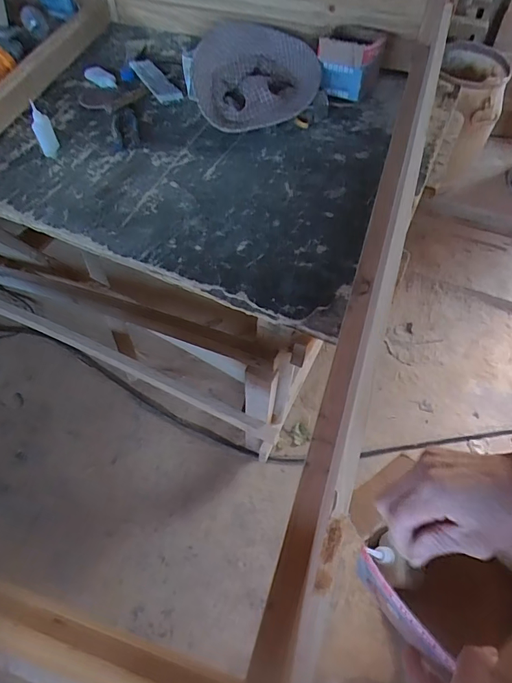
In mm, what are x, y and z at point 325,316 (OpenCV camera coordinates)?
(109, -39, 680)

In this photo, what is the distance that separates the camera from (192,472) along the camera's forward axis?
3.871ft

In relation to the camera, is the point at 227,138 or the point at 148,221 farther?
the point at 227,138

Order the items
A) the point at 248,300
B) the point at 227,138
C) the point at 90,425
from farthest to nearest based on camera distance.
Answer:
the point at 90,425 → the point at 227,138 → the point at 248,300

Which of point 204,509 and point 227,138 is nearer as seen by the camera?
point 227,138

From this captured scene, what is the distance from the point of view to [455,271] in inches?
61.78

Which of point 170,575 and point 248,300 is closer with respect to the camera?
point 248,300

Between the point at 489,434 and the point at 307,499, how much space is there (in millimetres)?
1016

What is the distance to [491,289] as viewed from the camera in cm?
154.1

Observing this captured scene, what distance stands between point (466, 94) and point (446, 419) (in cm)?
98.3

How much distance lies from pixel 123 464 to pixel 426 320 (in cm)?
107.2

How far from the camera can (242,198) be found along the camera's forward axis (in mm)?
808

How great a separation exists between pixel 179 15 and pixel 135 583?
1.417 meters

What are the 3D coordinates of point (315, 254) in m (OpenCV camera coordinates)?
(0.101, -0.149, 0.742)

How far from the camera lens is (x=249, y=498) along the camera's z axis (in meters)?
1.177

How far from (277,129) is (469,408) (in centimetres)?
97.6

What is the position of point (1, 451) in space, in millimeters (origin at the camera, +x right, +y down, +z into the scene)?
(-666, 288, 1139)

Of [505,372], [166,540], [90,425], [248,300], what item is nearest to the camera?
[248,300]

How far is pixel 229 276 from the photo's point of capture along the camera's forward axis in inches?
28.00

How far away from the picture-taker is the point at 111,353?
1.183 meters

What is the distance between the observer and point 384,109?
99.1cm

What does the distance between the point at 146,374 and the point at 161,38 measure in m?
0.883

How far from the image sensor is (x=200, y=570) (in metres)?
1.079
